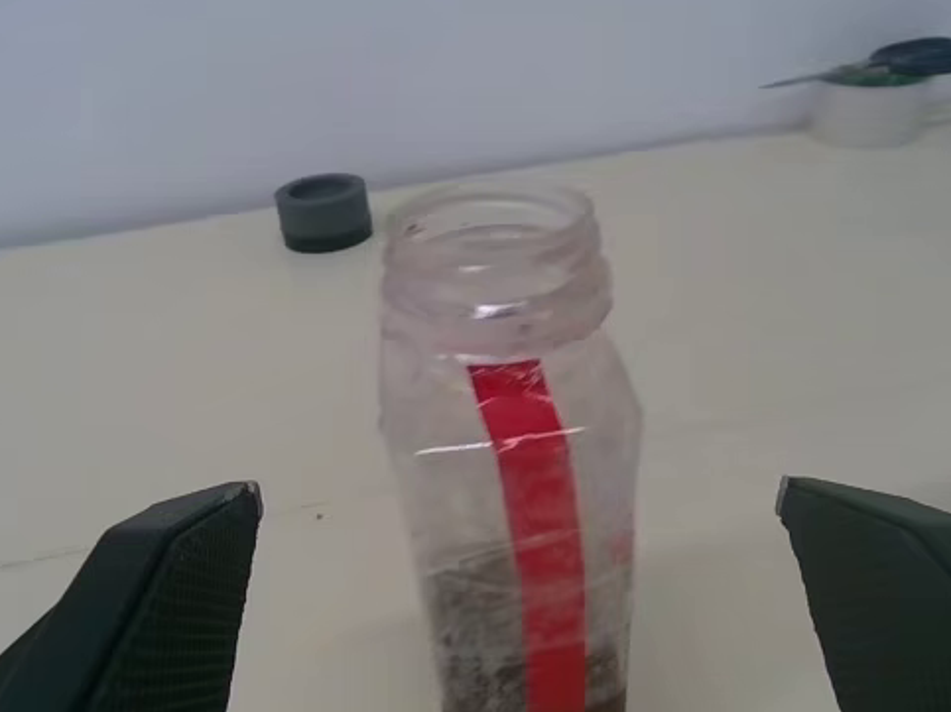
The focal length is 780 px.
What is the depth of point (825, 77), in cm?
62.5
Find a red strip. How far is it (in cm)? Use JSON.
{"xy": [512, 396], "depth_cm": 14.1}
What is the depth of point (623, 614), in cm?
16.1
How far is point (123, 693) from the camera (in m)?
0.06
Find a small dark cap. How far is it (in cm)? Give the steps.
Location: (325, 213)
Endpoints: (281, 220), (368, 205)
Size in the image = sqrt((368 - 281)^2 + (220 - 205)^2) = 88 px
Physical size: about 6.0 cm
Distance = focal length * physical size / size in the image = 780 * 6.0 / 88 = 53.2 cm
